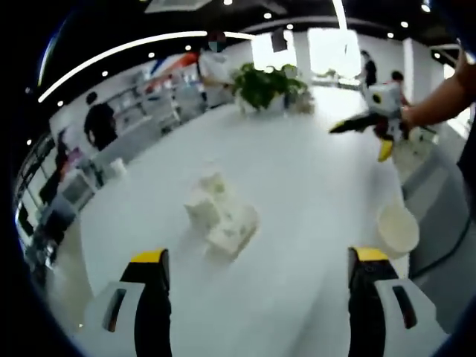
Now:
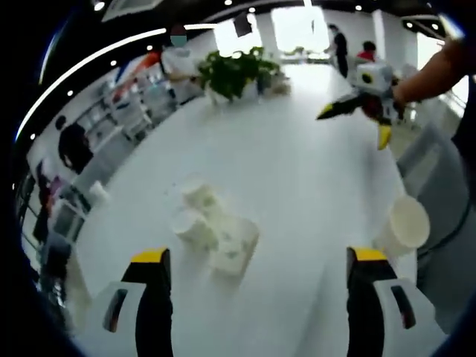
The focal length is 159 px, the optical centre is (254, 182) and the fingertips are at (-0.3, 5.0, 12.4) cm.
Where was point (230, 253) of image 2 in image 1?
[229, 232]
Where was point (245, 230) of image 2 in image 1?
[246, 215]
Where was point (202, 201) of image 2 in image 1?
[214, 186]
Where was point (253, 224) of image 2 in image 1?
[255, 212]
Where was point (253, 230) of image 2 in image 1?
[254, 217]
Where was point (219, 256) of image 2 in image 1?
[217, 233]
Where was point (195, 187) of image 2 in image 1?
[211, 174]
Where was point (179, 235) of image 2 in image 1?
[187, 208]
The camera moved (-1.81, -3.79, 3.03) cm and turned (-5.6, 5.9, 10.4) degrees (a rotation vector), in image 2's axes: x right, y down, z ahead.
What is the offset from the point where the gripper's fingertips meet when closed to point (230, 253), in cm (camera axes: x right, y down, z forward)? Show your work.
In image 1: (229, 232)
Lens distortion: too large to triangulate
Estimated depth ≈ 20.7 cm
Right of the camera ≈ -3.3 cm
Down from the camera ≈ 10.0 cm
Offset = (right, down, depth) - fingertips = (-3.3, 10.0, 20.7) - (-0.3, 5.0, 12.4) = (-3.0, 5.0, 8.3) cm
Would closing now pinch that exact spot? no
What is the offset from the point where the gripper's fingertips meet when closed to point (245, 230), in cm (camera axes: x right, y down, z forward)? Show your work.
In image 1: (246, 215)
Lens distortion: small
Corrected for the turn = (246, 215) rotated by (5.6, -5.9, -10.4) degrees = (234, 202)
Parallax in y = 202 - 230 = -28 px
Pixels from centre = 202 - 182 = 20 px
Depth = (focal length · move down - pixels from centre · move ahead) / parallax = (159 · (-3.79) - 20 · 3.03) / (-28) = (-602.61 - 60.6) / (-28) = -663.21 / (-28) = 23.7 cm
Right of the camera ≈ -1.3 cm
Down from the camera ≈ 7.3 cm
Offset = (right, down, depth) - fingertips = (-1.3, 7.3, 23.7) - (-0.3, 5.0, 12.4) = (-1.0, 2.3, 11.3) cm
Would closing now pinch that exact spot? no
